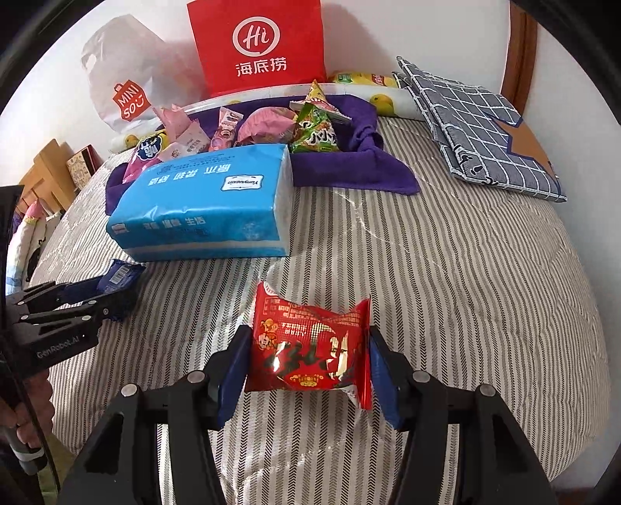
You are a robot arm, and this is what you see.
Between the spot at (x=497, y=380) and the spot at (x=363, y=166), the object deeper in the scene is the spot at (x=363, y=166).
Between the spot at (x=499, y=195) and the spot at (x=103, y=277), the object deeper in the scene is the spot at (x=499, y=195).
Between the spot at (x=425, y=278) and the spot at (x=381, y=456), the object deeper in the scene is the spot at (x=425, y=278).
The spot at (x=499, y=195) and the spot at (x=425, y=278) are 0.193 m apart.
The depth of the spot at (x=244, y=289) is 0.172 m.
